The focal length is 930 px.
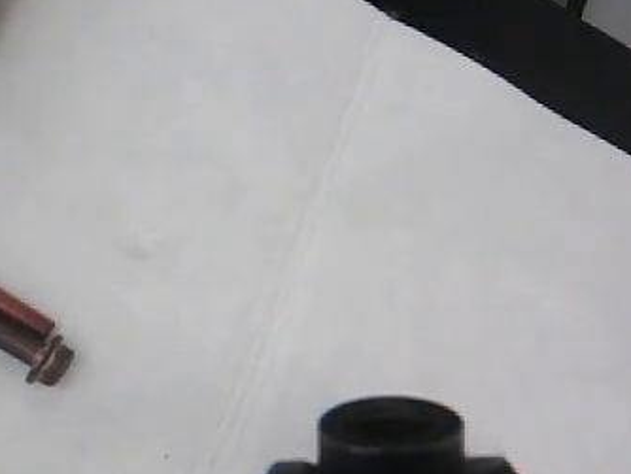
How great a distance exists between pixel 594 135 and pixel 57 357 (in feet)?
0.941

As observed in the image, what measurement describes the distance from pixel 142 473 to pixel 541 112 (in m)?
0.259

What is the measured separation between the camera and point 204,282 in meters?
0.387

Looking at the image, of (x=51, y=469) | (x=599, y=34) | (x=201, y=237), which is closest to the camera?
(x=51, y=469)

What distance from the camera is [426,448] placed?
0.349 ft

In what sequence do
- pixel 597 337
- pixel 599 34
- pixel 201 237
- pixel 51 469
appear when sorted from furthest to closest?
pixel 599 34 → pixel 597 337 → pixel 201 237 → pixel 51 469

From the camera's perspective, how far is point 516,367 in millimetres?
422

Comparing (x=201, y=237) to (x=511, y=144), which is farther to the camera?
(x=511, y=144)

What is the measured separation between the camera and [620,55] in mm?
492

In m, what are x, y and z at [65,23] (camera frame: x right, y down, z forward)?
(-0.103, -0.088, 0.398)

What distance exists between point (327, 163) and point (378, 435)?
1.025ft

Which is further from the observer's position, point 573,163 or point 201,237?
point 573,163

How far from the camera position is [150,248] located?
384 millimetres

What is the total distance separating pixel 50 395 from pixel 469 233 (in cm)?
19.8

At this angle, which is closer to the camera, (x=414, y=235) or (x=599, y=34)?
(x=414, y=235)

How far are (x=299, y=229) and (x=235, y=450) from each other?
0.324ft

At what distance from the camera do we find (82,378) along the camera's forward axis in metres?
0.362

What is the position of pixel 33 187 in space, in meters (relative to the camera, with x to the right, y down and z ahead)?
(-0.111, -0.019, 0.376)

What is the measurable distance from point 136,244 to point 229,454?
0.093 metres

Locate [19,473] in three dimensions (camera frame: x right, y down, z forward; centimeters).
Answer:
(-10.8, 8.7, 34.7)

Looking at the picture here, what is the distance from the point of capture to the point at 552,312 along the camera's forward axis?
43.6 cm

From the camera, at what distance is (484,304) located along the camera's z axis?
425 mm

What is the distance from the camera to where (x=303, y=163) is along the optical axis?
0.415m
